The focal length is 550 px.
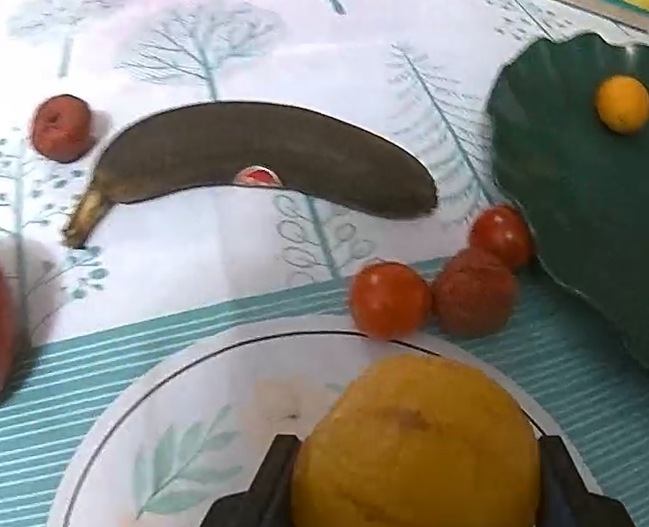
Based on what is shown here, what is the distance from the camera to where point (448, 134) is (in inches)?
10.18

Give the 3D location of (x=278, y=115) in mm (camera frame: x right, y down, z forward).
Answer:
(-20, -60, 214)

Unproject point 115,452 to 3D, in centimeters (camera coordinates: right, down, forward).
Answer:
(-7.4, 6.2, 16.9)

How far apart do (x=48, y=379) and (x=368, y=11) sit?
270 millimetres

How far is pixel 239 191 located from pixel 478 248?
0.103 m

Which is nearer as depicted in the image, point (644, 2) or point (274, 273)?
point (274, 273)

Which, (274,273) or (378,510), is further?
(274,273)

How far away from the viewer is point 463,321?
0.187 meters

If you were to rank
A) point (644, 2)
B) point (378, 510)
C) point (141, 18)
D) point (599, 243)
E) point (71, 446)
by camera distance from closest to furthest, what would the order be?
1. point (378, 510)
2. point (71, 446)
3. point (599, 243)
4. point (141, 18)
5. point (644, 2)

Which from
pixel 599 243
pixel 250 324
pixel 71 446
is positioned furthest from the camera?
pixel 599 243

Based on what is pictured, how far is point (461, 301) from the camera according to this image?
0.185 metres

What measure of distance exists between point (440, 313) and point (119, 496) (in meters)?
0.130

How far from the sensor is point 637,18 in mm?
343

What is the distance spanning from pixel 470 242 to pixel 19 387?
0.605 ft

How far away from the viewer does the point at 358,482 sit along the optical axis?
88 millimetres

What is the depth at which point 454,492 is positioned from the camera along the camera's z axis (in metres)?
0.086

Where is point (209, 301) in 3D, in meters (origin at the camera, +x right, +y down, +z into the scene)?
(-0.043, 0.014, 0.202)

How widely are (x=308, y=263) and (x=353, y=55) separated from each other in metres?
0.139

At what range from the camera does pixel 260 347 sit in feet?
0.634

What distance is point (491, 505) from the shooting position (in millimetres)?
88

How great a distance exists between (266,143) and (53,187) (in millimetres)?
103

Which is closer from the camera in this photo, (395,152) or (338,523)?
(338,523)

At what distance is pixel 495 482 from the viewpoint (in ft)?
0.291
